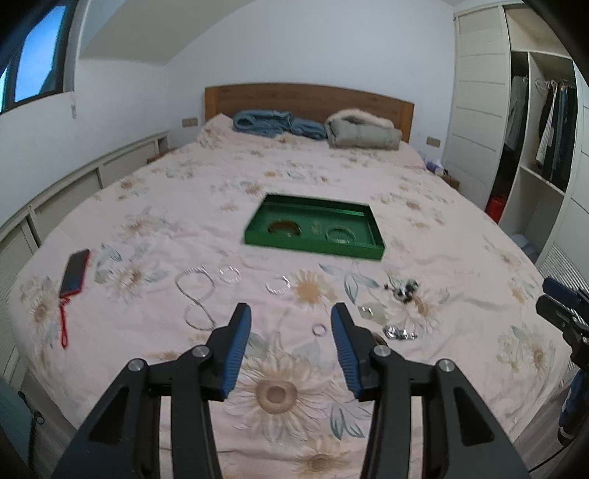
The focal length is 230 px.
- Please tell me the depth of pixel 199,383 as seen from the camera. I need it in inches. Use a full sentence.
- The range from the camera to pixel 199,383 is 2.4 in.
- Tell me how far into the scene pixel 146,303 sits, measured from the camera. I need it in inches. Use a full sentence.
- Pixel 146,303 sits 13.2 in from the camera.
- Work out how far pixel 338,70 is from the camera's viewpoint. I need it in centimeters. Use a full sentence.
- Pixel 338,70 has a depth from the camera of 145.5 cm.
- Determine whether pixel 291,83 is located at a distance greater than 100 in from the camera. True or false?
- false
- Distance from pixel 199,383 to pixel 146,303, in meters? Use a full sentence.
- The 3D distance between pixel 146,303 and pixel 199,383 comes to 0.360 m.
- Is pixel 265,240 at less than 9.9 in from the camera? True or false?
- false
